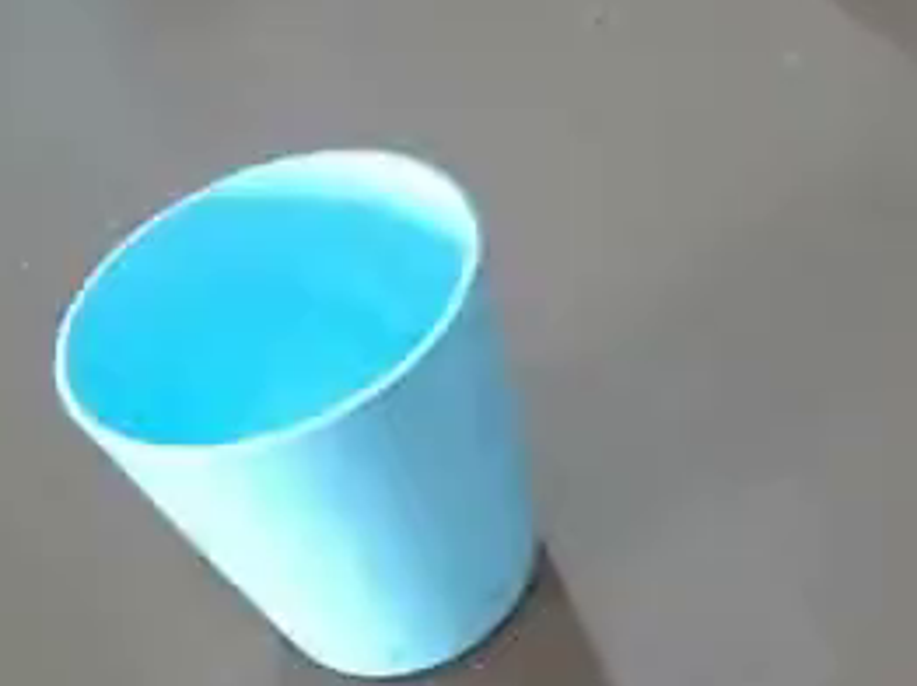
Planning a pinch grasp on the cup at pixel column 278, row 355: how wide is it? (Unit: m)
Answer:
0.10
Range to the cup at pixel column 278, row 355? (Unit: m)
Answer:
0.27
